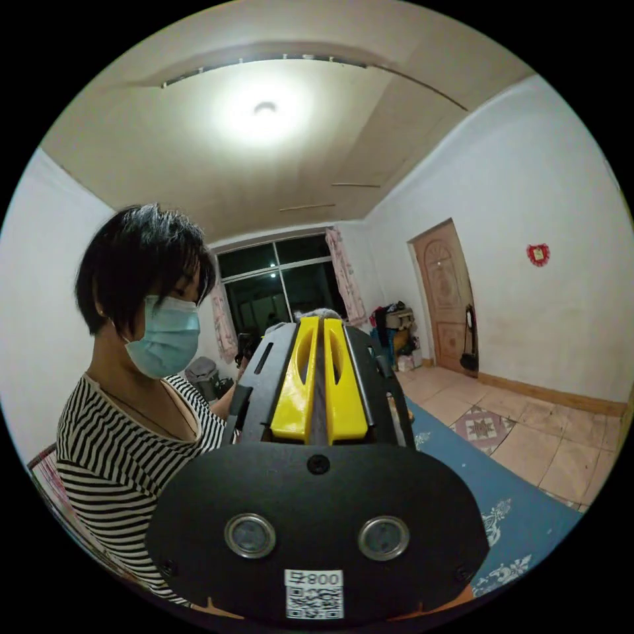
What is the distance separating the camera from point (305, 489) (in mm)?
39

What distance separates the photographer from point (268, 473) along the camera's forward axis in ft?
0.138

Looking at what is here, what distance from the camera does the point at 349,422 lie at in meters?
0.062

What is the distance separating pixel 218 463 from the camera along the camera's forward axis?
0.139 feet

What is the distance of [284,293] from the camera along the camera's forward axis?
15.868 ft

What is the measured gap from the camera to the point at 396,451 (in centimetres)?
4.7

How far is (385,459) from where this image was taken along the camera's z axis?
4.5cm

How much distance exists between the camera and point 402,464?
43 mm

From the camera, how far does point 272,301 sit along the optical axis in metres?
4.790

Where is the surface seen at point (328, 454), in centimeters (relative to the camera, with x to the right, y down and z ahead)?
(0.4, 4.0, 4.8)

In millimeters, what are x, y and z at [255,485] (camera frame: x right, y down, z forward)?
(-17, 46, 39)
